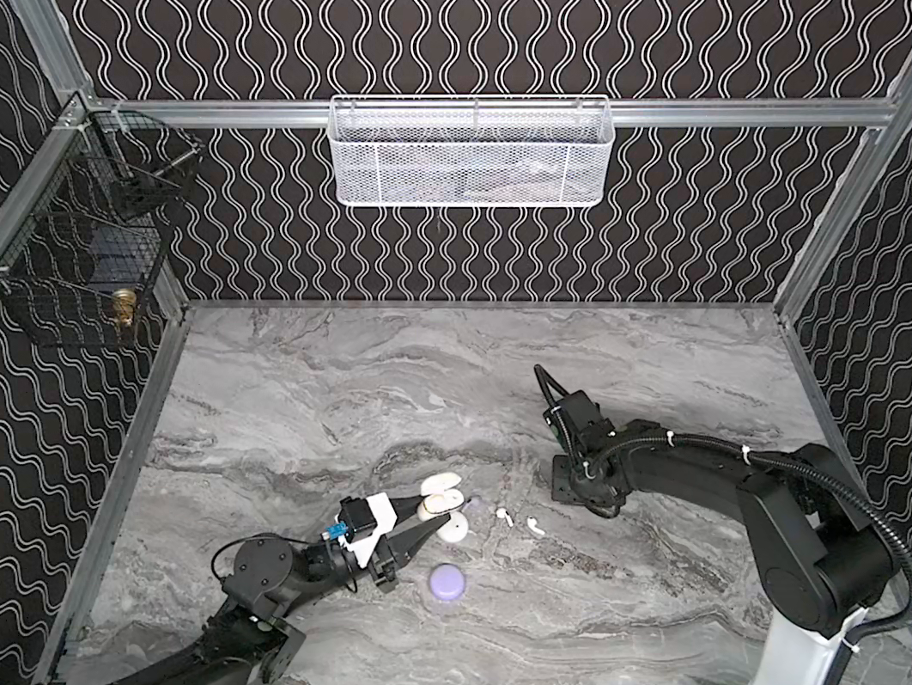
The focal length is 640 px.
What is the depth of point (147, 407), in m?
1.135
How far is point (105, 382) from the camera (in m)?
1.028
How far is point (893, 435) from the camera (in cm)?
96.8
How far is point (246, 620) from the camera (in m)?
0.661
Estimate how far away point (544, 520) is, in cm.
96.1
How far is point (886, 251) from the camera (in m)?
0.983
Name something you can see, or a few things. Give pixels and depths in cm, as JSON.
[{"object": "purple round disc", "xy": [446, 581], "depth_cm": 88.5}, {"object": "brass fitting in basket", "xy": [123, 299], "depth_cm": 82.6}]
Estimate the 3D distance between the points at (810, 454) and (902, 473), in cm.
54.0
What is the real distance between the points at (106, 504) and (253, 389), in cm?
29.1
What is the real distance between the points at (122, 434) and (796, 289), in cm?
124.7
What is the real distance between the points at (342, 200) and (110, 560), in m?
0.615
